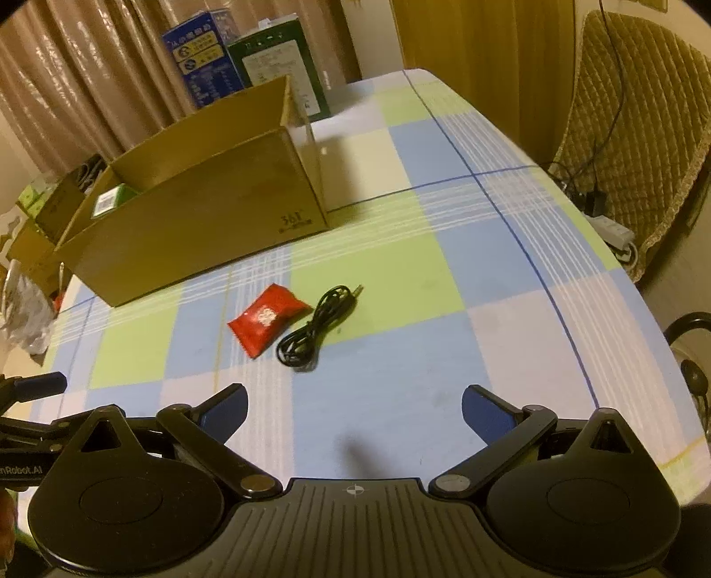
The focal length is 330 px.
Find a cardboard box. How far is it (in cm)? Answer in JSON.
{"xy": [228, 183], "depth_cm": 27.8}
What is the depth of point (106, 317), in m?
0.376
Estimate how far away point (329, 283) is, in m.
0.306
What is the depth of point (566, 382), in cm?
19.8
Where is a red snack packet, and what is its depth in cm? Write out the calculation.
Location: (267, 315)
Edges: (240, 342), (293, 294)
Size in the image = √((293 - 240)² + (342 - 294)²) = 72 px
True size ≈ 6.4 cm
Distance from the camera = focal length × true size / size in the image = 330 × 6.4 / 72 = 29.3 cm
